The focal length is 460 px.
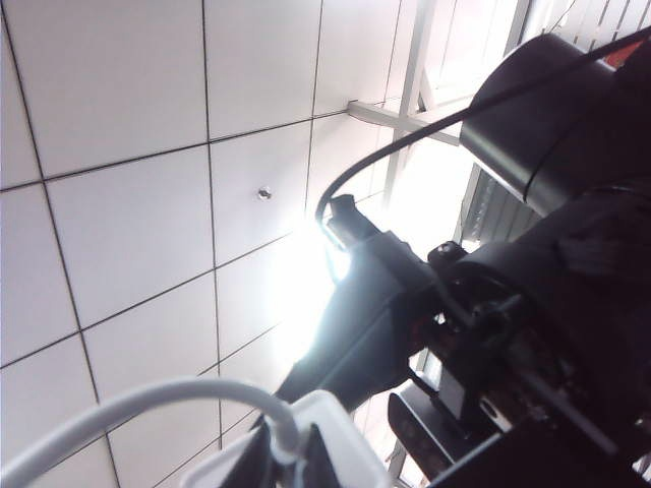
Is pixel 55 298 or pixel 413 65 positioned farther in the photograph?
pixel 413 65

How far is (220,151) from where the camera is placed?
1698mm

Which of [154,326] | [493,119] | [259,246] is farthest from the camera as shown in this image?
[259,246]

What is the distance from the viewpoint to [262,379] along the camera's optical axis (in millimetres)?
2592

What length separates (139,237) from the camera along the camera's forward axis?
1.593 m

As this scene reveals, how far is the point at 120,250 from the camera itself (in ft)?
5.114

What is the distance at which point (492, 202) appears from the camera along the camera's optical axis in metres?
1.906

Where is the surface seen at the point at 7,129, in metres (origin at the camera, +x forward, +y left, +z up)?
(1.165, 0.823, 0.292)

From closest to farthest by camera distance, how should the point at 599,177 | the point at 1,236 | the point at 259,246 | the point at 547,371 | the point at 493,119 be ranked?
the point at 547,371, the point at 599,177, the point at 493,119, the point at 1,236, the point at 259,246

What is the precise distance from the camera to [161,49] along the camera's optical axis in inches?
54.10

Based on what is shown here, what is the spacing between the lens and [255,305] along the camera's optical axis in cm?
224.8

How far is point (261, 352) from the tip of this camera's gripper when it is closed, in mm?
2462

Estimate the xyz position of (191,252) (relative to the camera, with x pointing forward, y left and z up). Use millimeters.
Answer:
(1801, 556, -28)

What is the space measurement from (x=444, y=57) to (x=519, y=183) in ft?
8.298

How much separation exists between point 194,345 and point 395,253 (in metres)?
2.041

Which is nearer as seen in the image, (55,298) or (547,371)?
(547,371)

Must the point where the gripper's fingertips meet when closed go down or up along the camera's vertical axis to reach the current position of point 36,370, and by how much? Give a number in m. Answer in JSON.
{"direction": "down", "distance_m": 0.372}

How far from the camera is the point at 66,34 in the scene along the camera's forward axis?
117.4 centimetres

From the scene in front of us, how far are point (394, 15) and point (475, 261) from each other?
2.241 m

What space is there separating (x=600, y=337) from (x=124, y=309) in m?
1.774

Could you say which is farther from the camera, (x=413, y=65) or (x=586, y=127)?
(x=413, y=65)

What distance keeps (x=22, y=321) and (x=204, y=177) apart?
0.732m

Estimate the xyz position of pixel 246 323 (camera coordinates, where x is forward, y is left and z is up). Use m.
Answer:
(2.261, 0.429, -0.385)

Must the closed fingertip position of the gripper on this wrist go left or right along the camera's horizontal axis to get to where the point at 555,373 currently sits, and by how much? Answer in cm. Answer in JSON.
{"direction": "right", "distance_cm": 6.9}

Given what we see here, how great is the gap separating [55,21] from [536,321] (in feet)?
4.549

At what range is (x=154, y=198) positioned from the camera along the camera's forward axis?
1.570 m

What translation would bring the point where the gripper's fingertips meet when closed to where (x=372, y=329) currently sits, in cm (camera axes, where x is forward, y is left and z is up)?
(3.7, -2.0, 1.4)
